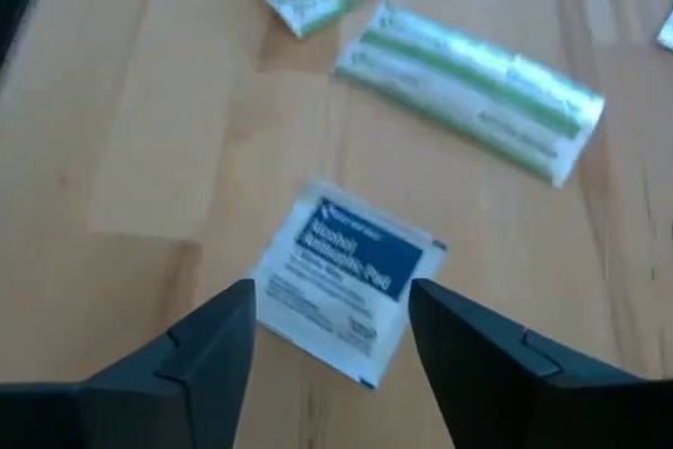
What's the span of the green strip @ 476,82 along its longest direction? [meters] Roughly is fine.
0.09

How much is the distance from the green strip @ 476,82 to the white-and-blue square packet @ 342,281? [meters] Roughly is fine.
0.09

